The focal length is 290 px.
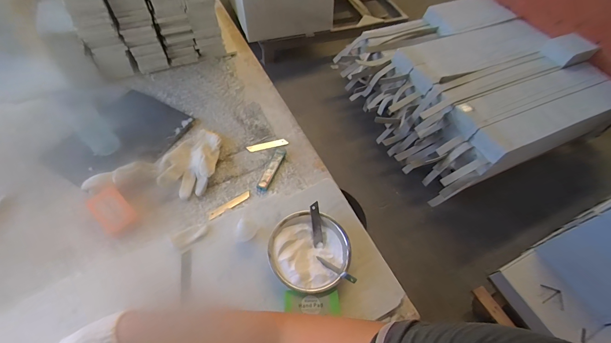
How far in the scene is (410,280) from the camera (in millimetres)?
1598

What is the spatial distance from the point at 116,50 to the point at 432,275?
162.5 cm

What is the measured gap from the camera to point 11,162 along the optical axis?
65.0cm

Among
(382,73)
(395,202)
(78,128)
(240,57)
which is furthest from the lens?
(382,73)

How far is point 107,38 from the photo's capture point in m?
0.726

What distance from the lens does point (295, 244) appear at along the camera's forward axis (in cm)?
56.0

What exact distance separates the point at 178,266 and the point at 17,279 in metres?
0.292

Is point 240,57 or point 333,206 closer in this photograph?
point 333,206

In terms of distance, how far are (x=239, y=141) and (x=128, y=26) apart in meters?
0.403

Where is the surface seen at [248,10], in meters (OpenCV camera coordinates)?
(-0.375, -1.065, 1.934)

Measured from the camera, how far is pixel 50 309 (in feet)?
1.658

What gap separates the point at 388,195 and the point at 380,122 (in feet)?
1.660

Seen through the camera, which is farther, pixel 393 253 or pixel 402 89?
pixel 402 89

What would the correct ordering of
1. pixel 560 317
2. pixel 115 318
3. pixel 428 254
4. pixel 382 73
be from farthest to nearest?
1. pixel 382 73
2. pixel 428 254
3. pixel 560 317
4. pixel 115 318

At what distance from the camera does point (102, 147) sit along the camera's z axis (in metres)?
0.693

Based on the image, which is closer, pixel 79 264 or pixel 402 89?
pixel 79 264

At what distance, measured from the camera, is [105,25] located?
2.288 feet

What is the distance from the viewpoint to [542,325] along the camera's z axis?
123.8 centimetres

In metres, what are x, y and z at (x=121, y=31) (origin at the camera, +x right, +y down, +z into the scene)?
(-0.467, -0.355, 0.742)

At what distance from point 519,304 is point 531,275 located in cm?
14.6

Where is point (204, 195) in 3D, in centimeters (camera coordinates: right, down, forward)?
(-22.2, 5.4, 64.2)

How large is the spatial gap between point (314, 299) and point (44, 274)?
0.504 meters

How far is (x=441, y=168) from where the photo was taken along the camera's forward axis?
1717 millimetres
